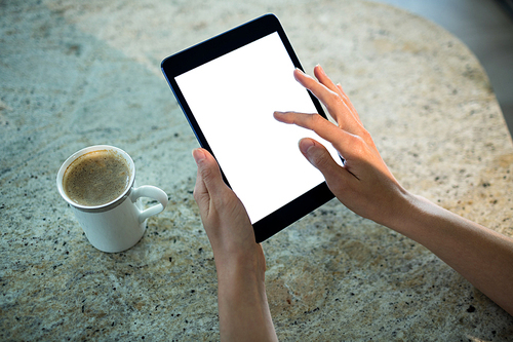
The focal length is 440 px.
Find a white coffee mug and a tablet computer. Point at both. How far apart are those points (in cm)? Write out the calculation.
White coffee mug: at (114, 213), depth ≈ 40.4 cm
Tablet computer: at (247, 121), depth ≈ 44.3 cm
Gap in the image plane ≈ 15.0 cm
Depth gap = 44.3 - 40.4 = 3.9 cm
Total distance = √(gap in the image plane² + depth gap²) = √(15.0² + 3.9²) = 15.5 cm
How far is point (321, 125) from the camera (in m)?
0.434
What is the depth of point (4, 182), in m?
0.518
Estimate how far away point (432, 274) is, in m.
0.464
